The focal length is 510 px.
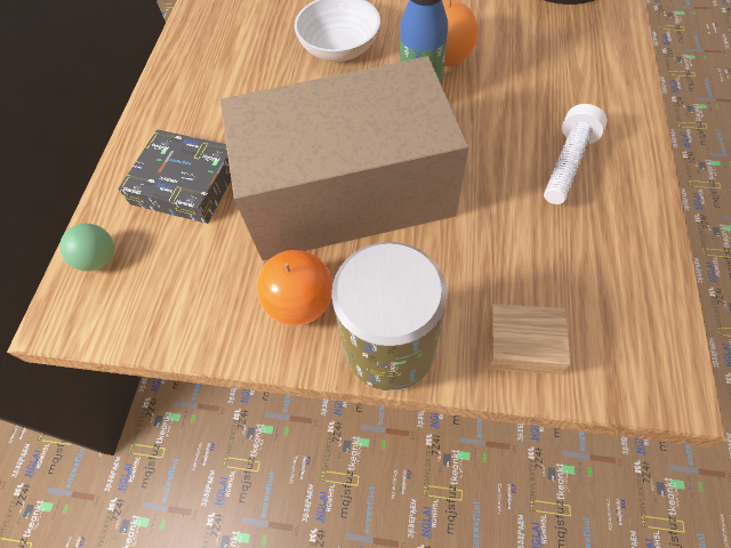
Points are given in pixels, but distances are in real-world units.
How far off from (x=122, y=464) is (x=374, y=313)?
0.981 m

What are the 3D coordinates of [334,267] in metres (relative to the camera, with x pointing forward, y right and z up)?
(0.462, -0.028, 0.006)

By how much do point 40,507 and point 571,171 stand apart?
3.819ft

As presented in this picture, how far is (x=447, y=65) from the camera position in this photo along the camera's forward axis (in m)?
0.562

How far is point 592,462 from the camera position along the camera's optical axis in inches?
40.45

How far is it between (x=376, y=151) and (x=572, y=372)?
0.764 ft

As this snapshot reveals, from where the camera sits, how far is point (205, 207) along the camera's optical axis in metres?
0.478

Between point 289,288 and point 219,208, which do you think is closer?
point 289,288

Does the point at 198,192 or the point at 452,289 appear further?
the point at 198,192

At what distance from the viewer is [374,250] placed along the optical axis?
0.341 metres

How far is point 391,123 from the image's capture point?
0.413 metres

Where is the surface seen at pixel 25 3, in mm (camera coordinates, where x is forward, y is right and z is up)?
(741, -489, 389)

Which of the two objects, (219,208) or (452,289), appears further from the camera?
(219,208)

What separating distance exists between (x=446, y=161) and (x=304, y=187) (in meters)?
0.113

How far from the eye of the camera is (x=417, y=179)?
16.48 inches

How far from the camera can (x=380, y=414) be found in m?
1.093

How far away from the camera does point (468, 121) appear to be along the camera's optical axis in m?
0.537
